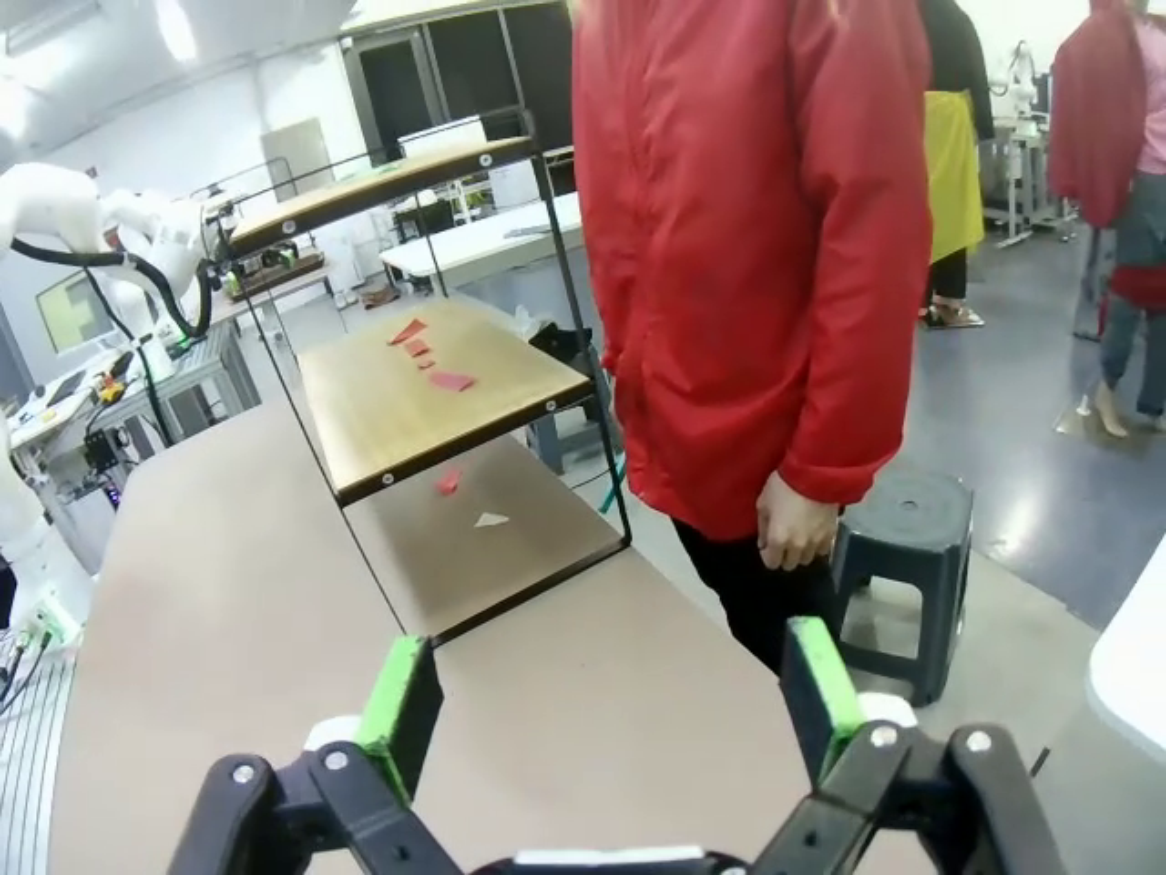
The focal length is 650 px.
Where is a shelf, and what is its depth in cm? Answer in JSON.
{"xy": [392, 416], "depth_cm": 50.8}
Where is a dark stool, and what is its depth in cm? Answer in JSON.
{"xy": [902, 529], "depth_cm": 107.5}
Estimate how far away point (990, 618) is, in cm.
126.5
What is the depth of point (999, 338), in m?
2.35
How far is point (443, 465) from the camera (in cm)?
76.1
